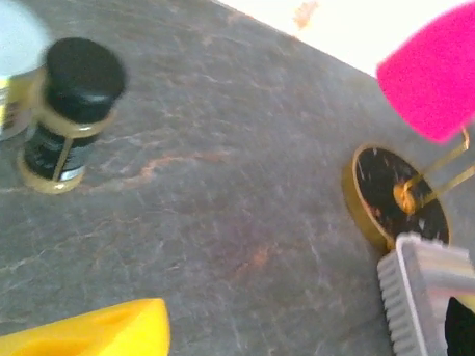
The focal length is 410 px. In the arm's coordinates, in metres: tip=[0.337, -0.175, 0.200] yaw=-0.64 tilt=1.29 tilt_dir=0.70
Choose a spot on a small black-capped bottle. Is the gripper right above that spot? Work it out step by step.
Small black-capped bottle: at (68, 115)
Where the gripper would land: below the image
Offset right in the image ≈ -0.072 m
Offset up in the image ≈ 0.123 m
Image right, in the arm's axes = (cos(yaw), sin(yaw)) = (cos(-0.64), sin(-0.64)) = (0.802, -0.597)
Image up, in the arm's axes = (-sin(yaw), cos(yaw)) = (0.597, 0.802)
Move = offset right × image right + offset up × image up = -0.072 × (0.802, -0.597) + 0.123 × (0.597, 0.802) = (0.016, 0.142) m
Goal = tip + move = (0.337, -0.175) + (0.016, 0.142) = (0.353, -0.033) m
Length of the move = √(0.016² + 0.142²) = 0.143 m
Lined up (within 0.02 m)? 0.143 ≥ 0.02, so no
